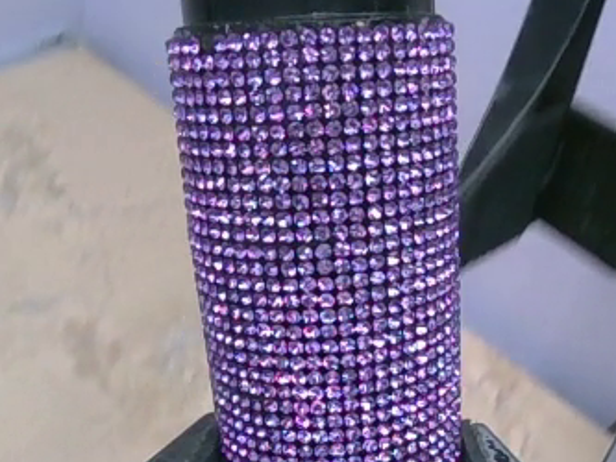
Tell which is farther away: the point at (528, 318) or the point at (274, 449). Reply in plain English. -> The point at (528, 318) is more distant.
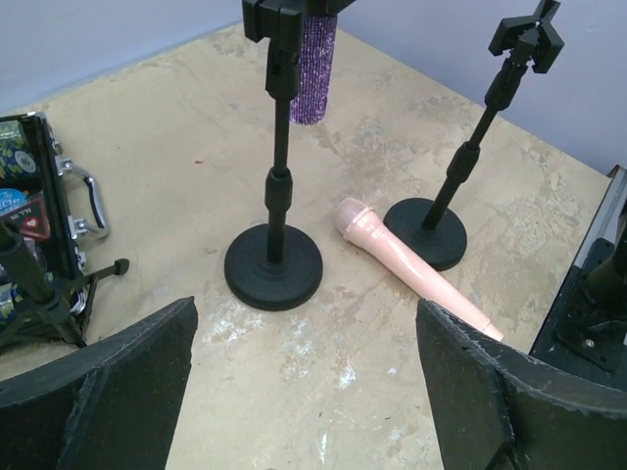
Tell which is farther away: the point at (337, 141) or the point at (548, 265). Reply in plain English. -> The point at (337, 141) is more distant.
